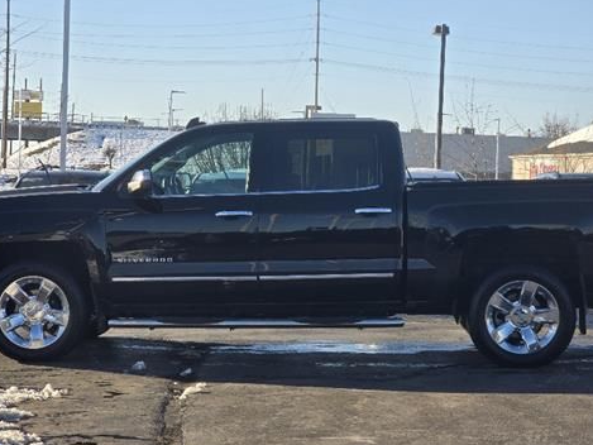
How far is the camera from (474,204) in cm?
848

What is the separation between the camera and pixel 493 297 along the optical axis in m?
8.57

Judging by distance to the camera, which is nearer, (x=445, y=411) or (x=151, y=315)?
(x=445, y=411)

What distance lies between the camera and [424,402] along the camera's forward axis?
289 inches

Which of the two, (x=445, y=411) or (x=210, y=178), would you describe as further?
(x=210, y=178)

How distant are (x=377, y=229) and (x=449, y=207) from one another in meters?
0.61

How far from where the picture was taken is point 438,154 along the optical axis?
39.6 metres

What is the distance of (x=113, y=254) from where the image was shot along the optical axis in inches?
336

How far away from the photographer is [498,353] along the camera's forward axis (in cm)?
857

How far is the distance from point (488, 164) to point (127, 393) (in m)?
65.5

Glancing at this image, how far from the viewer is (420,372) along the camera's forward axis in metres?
8.48

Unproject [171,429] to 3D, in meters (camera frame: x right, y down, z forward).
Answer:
(-0.79, 1.30, 6.56)

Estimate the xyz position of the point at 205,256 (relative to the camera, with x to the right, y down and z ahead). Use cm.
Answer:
(-74, 27, 848)

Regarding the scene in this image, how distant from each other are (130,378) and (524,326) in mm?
3220

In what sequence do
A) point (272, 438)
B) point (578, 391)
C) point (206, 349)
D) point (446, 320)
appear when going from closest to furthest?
1. point (272, 438)
2. point (578, 391)
3. point (206, 349)
4. point (446, 320)

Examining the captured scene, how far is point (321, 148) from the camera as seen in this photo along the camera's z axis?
8.73m

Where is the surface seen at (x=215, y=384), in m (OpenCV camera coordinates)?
(-0.61, 1.23, 7.88)

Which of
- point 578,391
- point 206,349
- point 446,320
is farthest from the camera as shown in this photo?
point 446,320

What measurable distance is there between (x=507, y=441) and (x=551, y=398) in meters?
1.29

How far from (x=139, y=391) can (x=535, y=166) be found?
4382 centimetres

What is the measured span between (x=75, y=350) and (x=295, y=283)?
2.23m

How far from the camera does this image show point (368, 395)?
299 inches
